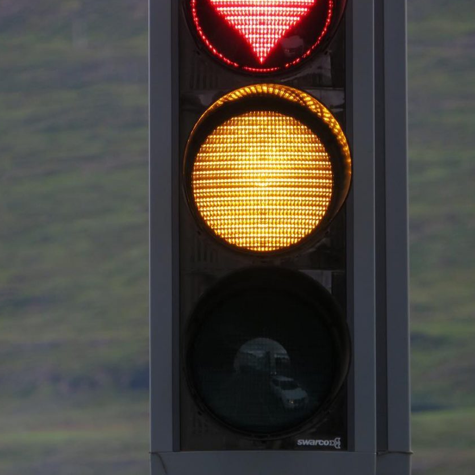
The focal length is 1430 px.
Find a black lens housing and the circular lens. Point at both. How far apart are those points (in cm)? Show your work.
Black lens housing: at (289, 334), depth ~ 200.4 cm
Circular lens: at (266, 167), depth ~ 195.9 cm
Difference across the image ~ 23.4 cm
Depth difference = 200.4 - 195.9 = 4.5 cm
Total distance = sqrt(difference across the image**2 + depth difference**2) = sqrt(23.4**2 + 4.5**2) = 23.8 cm
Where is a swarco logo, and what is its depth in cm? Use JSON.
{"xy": [321, 443], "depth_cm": 200.3}
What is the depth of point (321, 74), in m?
2.030
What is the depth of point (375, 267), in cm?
206.6
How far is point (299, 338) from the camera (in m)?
2.006
